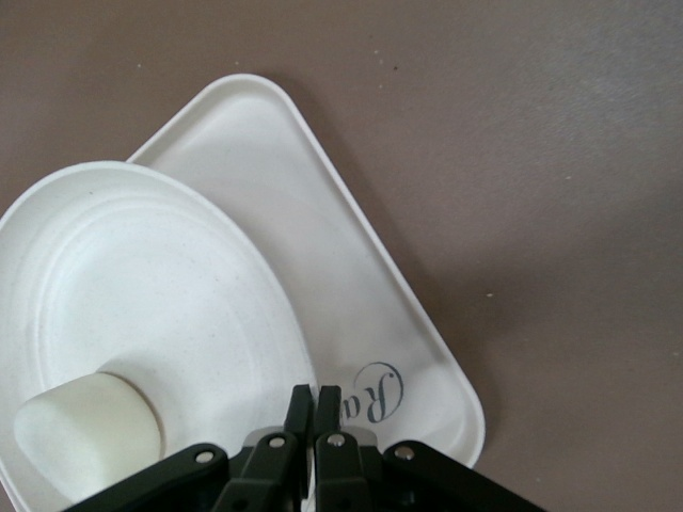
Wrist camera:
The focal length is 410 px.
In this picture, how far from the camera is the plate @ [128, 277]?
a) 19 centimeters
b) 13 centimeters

a

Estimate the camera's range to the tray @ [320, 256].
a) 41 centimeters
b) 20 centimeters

b

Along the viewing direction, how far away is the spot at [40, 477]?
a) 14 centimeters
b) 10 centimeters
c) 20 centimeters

c

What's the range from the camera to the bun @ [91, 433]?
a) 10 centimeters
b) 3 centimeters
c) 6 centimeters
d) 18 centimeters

d

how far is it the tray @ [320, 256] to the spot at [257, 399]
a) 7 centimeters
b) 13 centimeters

a

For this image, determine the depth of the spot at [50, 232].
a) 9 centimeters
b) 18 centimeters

b

